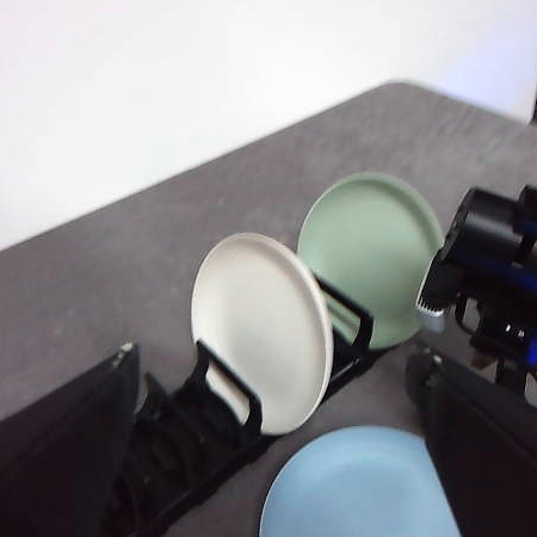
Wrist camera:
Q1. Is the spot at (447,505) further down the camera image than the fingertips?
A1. yes

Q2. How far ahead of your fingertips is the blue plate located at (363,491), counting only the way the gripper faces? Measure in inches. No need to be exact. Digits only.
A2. 11

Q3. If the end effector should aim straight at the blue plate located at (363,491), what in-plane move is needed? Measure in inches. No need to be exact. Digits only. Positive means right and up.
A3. +3, -13

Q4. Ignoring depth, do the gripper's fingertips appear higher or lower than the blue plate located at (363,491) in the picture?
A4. higher

